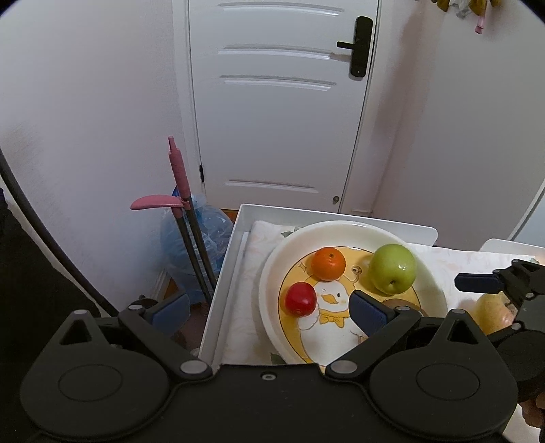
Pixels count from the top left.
Which is closer: the point at column 472, row 210, the point at column 172, row 131? Tell me briefly. Answer: The point at column 472, row 210 is the nearer one.
Distance from the point at column 472, row 210 to the point at column 236, row 312? Tell me briefly. Answer: Looks like 0.652 meters.
Is the point at column 302, row 189 more distant from the camera than 2.6 meters? Answer yes or no. Answer: No.
What's the camera depth reading for the point at column 320, row 155? Tell me briefly. Answer: Somewhere near 1.157 meters.
Which of these is closer to the viewer: the point at column 351, row 80 or the point at column 236, row 312? Tell me briefly. Answer: It looks like the point at column 236, row 312 is nearer.
